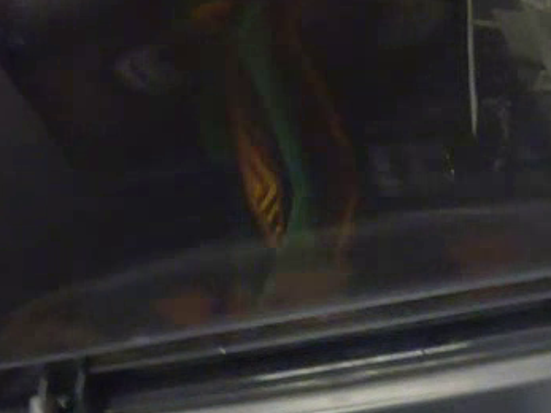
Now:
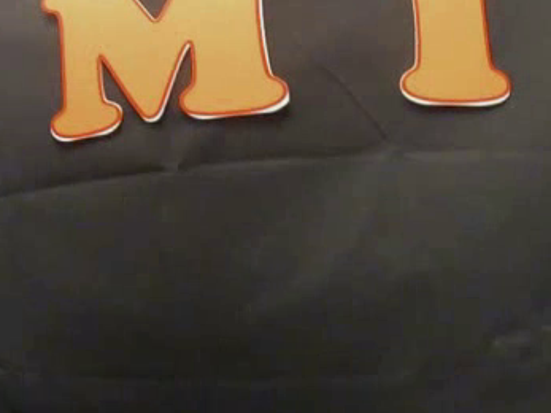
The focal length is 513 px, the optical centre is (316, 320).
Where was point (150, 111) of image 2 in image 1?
out of view
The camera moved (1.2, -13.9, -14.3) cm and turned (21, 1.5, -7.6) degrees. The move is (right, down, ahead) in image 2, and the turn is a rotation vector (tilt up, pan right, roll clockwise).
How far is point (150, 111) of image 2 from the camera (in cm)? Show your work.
Match in image 1: out of view, so can't triangulate
Depth by eye ~ 69.1 cm
